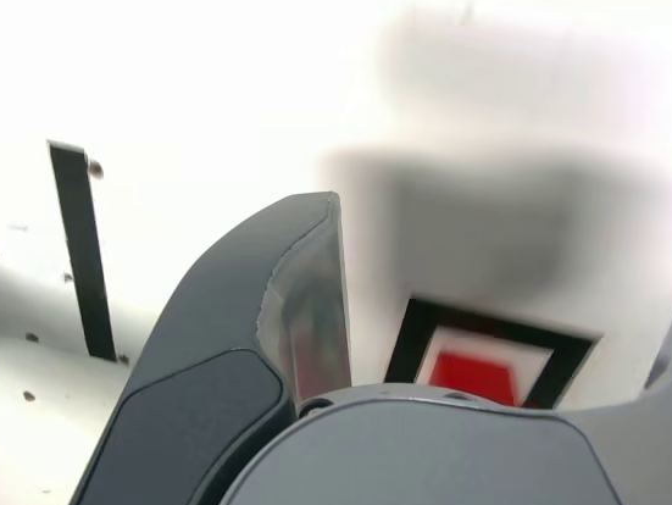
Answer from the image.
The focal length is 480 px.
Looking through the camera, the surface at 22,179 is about 24 centimetres away.
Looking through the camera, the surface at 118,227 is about 25 centimetres away.
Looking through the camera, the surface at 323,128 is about 20 centimetres away.
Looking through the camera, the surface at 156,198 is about 24 centimetres away.
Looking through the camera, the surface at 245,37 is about 19 centimetres away.
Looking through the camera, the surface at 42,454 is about 39 centimetres away.
